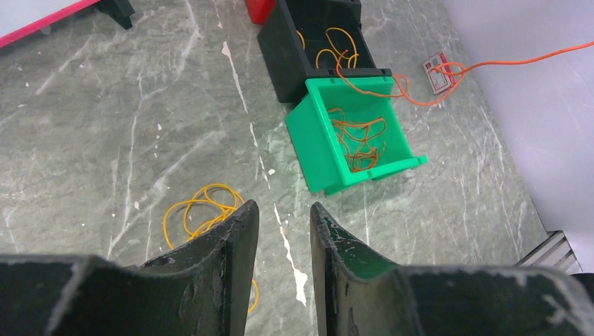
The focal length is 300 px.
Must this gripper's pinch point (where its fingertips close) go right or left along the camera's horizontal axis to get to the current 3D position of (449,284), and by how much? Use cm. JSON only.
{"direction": "right", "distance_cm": 2.3}

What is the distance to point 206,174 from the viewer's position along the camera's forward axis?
1.035 feet

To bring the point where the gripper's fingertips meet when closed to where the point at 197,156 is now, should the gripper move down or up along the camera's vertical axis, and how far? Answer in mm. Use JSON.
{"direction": "up", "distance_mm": 32}

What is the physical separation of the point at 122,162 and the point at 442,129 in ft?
1.702

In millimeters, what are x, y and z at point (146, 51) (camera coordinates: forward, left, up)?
(323, 162, 128)

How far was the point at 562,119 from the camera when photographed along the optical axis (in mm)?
628

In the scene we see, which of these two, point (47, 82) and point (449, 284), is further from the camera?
point (47, 82)

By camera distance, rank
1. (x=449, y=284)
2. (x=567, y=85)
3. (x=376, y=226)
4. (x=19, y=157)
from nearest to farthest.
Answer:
1. (x=449, y=284)
2. (x=19, y=157)
3. (x=376, y=226)
4. (x=567, y=85)

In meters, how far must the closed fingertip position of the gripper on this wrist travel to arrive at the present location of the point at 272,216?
0.193

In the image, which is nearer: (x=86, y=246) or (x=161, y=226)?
(x=86, y=246)

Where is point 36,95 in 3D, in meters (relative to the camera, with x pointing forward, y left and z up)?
(0.263, 0.228, 0.065)

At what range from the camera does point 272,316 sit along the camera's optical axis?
0.305 m

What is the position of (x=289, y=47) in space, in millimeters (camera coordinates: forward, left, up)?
(338, 7, 137)

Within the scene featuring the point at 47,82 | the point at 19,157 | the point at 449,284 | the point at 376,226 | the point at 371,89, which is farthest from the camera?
the point at 376,226

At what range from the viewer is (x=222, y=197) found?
0.317 meters

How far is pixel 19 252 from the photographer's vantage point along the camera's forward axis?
0.227m

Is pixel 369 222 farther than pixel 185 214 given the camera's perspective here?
Yes

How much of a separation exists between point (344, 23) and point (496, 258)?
0.466 metres

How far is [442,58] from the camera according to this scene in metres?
0.562

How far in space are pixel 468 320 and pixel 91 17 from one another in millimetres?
396

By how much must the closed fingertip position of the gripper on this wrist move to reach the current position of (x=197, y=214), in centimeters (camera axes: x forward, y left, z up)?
(14.9, 9.2, -2.7)

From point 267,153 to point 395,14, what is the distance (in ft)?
1.469

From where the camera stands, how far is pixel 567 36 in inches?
23.59

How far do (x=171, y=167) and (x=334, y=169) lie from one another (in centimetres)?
16.5

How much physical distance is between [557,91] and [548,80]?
0.029 meters

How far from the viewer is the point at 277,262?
0.324 m

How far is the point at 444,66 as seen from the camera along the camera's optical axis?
56.0 centimetres
